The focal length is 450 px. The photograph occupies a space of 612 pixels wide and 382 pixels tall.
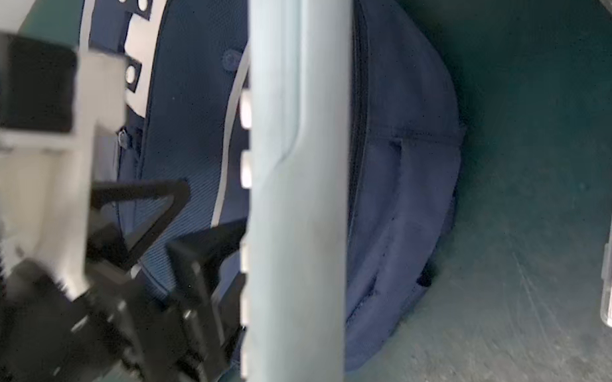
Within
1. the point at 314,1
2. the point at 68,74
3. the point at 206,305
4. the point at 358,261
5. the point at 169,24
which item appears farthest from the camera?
the point at 169,24

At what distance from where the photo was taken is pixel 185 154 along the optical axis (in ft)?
1.17

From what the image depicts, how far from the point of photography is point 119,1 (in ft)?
1.39

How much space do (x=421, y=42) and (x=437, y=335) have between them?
0.620ft

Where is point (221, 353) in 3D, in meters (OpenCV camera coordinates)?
(-0.042, 0.077, 0.222)

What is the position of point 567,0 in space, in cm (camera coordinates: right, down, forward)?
(14.9, -10.2, 26.4)

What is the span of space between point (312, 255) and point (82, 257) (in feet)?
0.54

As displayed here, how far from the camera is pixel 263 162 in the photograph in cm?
6.7

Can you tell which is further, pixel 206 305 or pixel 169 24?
pixel 169 24

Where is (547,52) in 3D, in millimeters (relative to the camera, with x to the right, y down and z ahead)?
(142, -76, 271)

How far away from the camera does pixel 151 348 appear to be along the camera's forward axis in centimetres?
20.2

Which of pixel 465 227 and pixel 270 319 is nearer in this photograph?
pixel 270 319

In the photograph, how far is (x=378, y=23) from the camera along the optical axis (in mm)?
282

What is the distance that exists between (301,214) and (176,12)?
34.5cm

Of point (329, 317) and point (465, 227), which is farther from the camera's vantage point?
point (465, 227)

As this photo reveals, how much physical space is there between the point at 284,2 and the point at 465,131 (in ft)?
0.84

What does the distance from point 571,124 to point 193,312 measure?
9.11 inches

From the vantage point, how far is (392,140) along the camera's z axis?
0.894ft

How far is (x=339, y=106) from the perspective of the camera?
68 millimetres

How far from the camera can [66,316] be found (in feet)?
0.63

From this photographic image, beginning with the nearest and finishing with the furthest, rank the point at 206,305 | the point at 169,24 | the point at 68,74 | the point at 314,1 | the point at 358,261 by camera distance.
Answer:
the point at 314,1 < the point at 68,74 < the point at 206,305 < the point at 358,261 < the point at 169,24

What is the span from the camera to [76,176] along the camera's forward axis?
0.19m

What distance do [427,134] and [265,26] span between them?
229 mm
